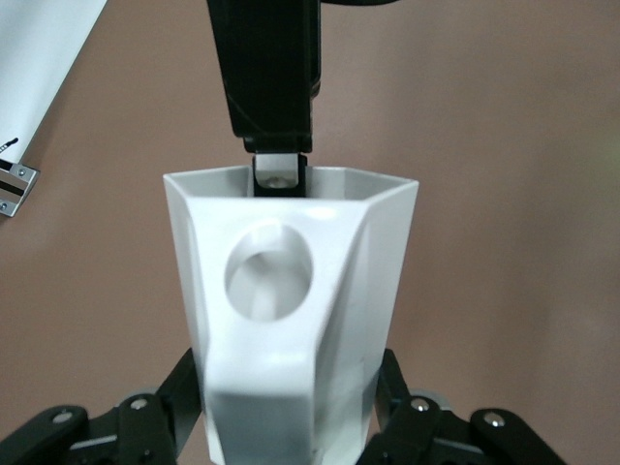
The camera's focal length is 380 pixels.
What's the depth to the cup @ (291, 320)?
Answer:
0.097 metres
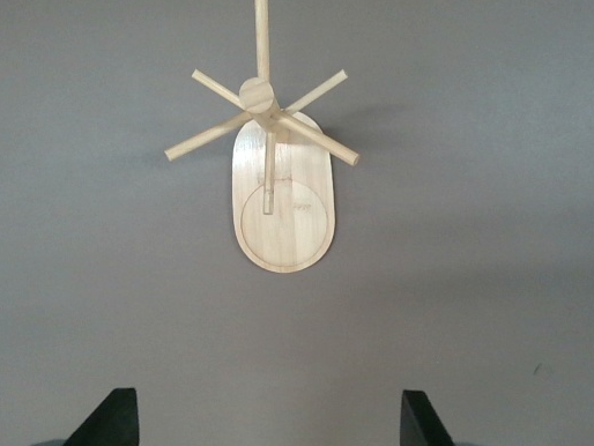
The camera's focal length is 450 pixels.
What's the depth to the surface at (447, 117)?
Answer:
0.606 metres
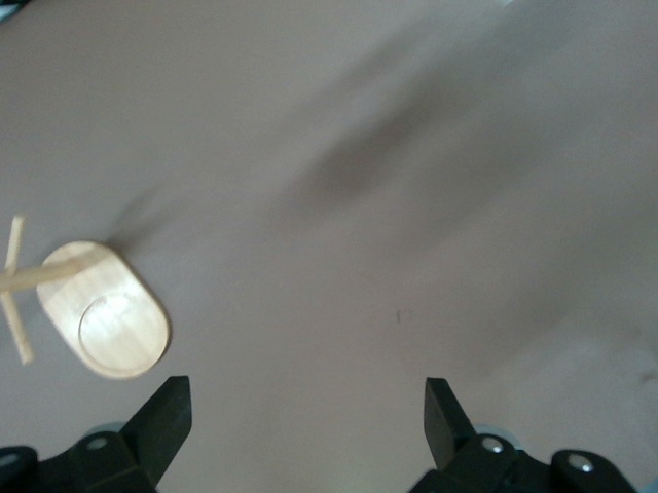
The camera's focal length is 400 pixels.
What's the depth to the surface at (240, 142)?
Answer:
0.595 metres
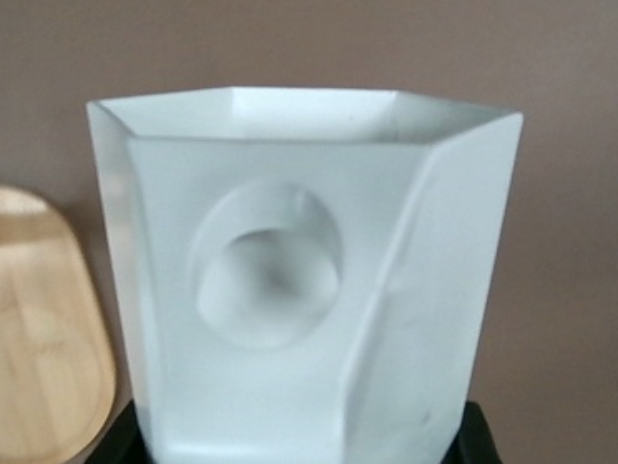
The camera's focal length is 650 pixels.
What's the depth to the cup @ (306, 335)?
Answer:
0.101 metres
